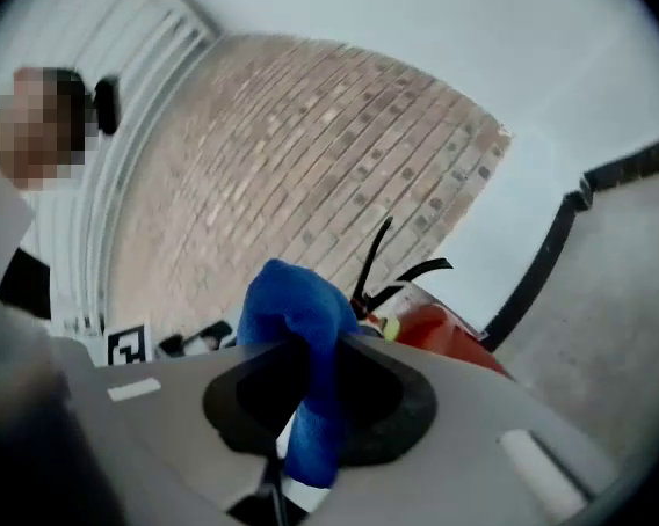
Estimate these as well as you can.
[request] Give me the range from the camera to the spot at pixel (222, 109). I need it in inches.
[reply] 23 inches
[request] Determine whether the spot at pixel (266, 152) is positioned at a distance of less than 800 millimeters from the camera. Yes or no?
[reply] yes
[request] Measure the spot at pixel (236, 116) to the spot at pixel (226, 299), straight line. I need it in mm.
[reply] 814 millimeters
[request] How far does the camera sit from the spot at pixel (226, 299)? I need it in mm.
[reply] 645 millimeters
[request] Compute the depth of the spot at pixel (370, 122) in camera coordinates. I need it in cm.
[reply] 45 centimeters
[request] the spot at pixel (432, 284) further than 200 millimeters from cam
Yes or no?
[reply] yes
